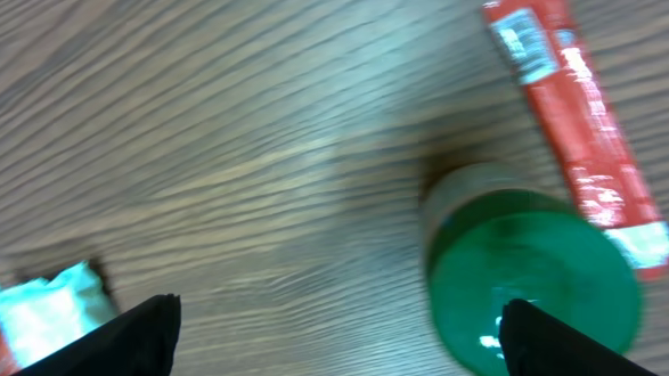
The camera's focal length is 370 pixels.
[request] For which would a laser rangefinder at the camera measure a longer light flight time: the red sachet @ column 579, row 121 or the green lid?
[reply] The red sachet.
[request] If you read the image row by row starting at the top edge, which of the green lid or the red sachet @ column 579, row 121 comes up first?
[reply] The red sachet.
[request] Suppose a laser rangefinder on the camera measures both. Which reflection returns later, the red sachet @ column 579, row 121 or the green lid?
[reply] The red sachet.
[request] If the gripper moved a little to the left in this view, would it get closer to the green lid?
[reply] No.
[request] If the gripper moved sideways into the green lid, which side of the gripper, left or right, would lead into the contact, as the camera sees it?
[reply] Right.
